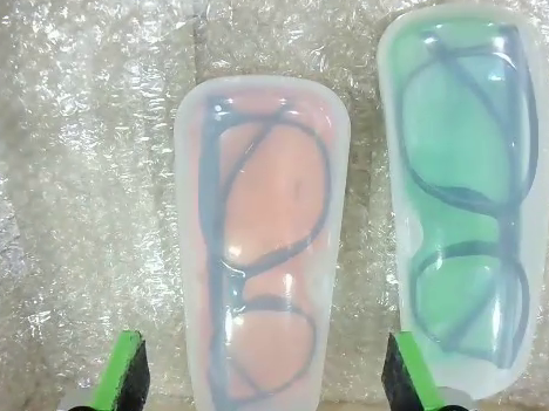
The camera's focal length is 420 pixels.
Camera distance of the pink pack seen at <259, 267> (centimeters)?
Close to 17.1 cm.
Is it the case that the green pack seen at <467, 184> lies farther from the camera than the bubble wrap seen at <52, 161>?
no
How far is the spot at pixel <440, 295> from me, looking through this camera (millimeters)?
The depth is 162 mm.
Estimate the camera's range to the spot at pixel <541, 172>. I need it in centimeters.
15.1 cm or so.
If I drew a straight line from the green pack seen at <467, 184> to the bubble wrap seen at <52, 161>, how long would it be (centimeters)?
roughly 17.3 cm
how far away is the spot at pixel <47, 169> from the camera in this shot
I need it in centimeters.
Maybe 17.4 cm.
